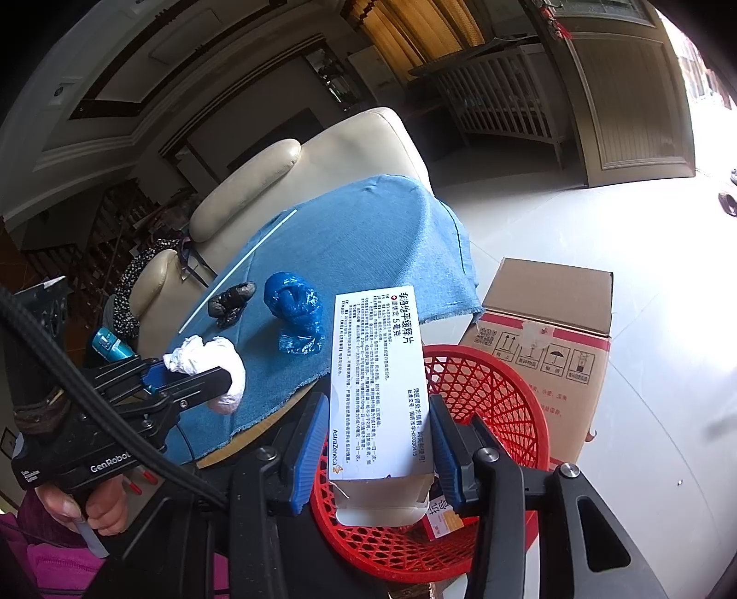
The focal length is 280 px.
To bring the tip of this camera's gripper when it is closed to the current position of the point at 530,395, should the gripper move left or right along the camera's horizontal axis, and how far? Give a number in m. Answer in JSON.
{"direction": "right", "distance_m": 0.135}

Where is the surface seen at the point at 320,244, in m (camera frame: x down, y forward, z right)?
(-0.160, 0.544, -0.104)

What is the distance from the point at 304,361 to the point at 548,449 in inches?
10.64

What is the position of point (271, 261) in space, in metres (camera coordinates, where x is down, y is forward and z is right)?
(-0.157, 0.653, -0.248)

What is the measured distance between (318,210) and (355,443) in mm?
751

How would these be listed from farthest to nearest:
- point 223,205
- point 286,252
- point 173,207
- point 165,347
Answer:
point 173,207 → point 165,347 → point 223,205 → point 286,252

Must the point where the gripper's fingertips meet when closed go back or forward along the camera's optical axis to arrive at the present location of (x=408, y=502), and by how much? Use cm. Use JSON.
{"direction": "back", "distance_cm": 2.8}

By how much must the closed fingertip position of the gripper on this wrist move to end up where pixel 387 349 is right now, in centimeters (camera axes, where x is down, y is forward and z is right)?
(-2.5, 0.5, 0.6)

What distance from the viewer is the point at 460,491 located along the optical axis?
67 mm

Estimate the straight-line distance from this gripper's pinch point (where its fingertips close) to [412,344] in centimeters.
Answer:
3.3

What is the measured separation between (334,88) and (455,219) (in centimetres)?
477.8

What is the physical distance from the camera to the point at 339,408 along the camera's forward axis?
4.77 inches

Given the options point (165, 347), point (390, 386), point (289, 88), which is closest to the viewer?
point (390, 386)

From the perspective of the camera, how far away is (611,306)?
0.326 meters

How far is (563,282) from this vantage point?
0.399m

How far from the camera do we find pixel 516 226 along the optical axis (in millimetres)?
1208

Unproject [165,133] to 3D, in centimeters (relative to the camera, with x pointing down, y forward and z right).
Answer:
(-319.1, 293.1, -346.0)

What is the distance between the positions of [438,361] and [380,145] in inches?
33.55

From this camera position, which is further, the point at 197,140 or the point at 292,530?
the point at 197,140

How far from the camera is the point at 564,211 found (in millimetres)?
1091

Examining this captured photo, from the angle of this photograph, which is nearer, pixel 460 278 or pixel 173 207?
pixel 460 278

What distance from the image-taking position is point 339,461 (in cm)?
10.7

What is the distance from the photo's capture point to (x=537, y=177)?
1377 millimetres

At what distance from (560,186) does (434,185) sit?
1010 millimetres

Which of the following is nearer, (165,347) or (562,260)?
(562,260)

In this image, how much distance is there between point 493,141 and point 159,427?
2.799m

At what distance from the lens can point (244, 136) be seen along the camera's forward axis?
354.0cm
